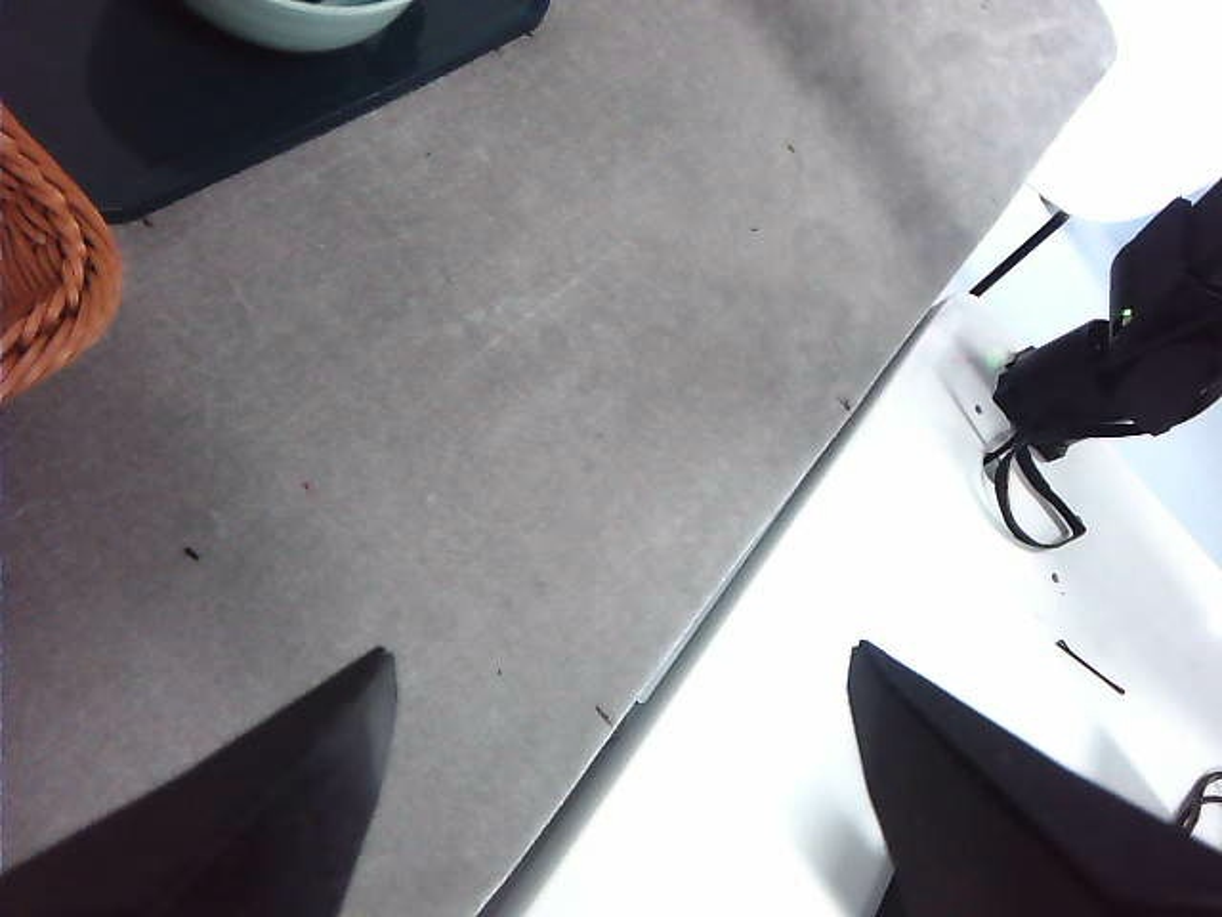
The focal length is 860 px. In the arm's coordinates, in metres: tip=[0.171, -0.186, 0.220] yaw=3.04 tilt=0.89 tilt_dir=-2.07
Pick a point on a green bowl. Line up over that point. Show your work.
Green bowl: at (294, 33)
Where the gripper would land: (365, 788)
Gap right in the picture ≈ -0.068 m
Gap up in the picture ≈ 0.272 m
Picture right, in the arm's axes = (cos(yaw), sin(yaw)) = (cos(3.04), sin(3.04)) = (-0.995, 0.101)
Picture up, in the arm's axes = (-sin(yaw), cos(yaw)) = (-0.101, -0.995)
Move = gap right × picture right + gap up × picture up = -0.068 × (-0.995, 0.101) + 0.272 × (-0.101, -0.995) = (0.040, -0.278) m
New position = tip + move = (0.171, -0.186) + (0.040, -0.278) = (0.211, -0.464) m
Length of the move = √(0.040² + (-0.278)²) = 0.281 m
Lined up before moving (within 0.02 m)? 0.281 ≥ 0.02, so no
